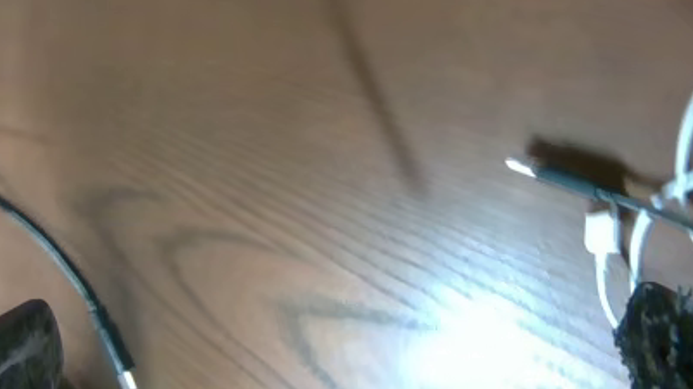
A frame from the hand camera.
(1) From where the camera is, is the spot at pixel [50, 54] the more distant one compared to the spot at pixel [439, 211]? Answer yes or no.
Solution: Yes
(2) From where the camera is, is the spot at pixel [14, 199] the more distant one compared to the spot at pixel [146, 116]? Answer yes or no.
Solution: Yes
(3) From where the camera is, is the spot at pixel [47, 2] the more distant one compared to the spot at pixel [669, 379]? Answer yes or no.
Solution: Yes
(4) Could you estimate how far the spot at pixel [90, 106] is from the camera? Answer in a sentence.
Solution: The spot at pixel [90, 106] lies at roughly 433 millimetres from the camera.
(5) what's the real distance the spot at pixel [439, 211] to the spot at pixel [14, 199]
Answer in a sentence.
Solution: The estimated distance from the spot at pixel [14, 199] to the spot at pixel [439, 211] is 406 millimetres.
